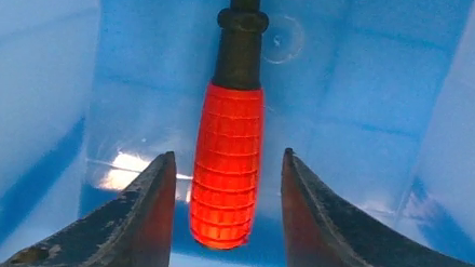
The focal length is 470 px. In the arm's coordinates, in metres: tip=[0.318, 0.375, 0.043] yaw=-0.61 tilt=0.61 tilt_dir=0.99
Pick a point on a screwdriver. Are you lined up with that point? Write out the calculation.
Screwdriver: at (227, 157)
Where the gripper would land if it went straight down: (227, 166)
Gap right in the image ~ 0.000 m
Gap up in the image ~ 0.004 m
Image right, in the arm's axes = (cos(yaw), sin(yaw)) = (cos(-0.61), sin(-0.61)) = (0.820, -0.573)
Image up, in the arm's axes = (-sin(yaw), cos(yaw)) = (0.573, 0.820)
Move = gap right * image right + gap up * image up = 0.000 * (0.820, -0.573) + 0.004 * (0.573, 0.820) = (0.002, 0.003) m
New position = tip + move = (0.318, 0.375) + (0.002, 0.003) = (0.320, 0.378) m
Distance to move = sqrt(0.002**2 + 0.003**2) = 0.004 m
Lined up (within 0.02 m)? 0.004 < 0.02, so yes
